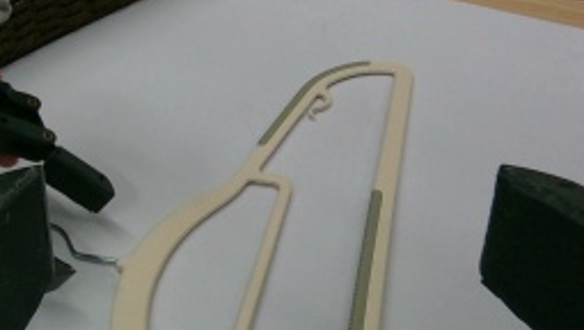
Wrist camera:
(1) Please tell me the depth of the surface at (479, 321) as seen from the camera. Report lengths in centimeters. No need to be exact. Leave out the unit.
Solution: 23
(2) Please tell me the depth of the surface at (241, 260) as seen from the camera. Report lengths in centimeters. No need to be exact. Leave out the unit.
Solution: 25
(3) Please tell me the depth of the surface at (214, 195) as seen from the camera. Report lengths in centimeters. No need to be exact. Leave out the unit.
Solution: 28
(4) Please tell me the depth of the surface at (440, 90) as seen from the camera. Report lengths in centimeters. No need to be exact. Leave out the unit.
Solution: 35
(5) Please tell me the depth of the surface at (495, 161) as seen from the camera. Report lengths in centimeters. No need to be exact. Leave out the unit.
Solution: 30
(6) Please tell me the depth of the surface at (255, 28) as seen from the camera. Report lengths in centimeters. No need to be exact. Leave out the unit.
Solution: 43
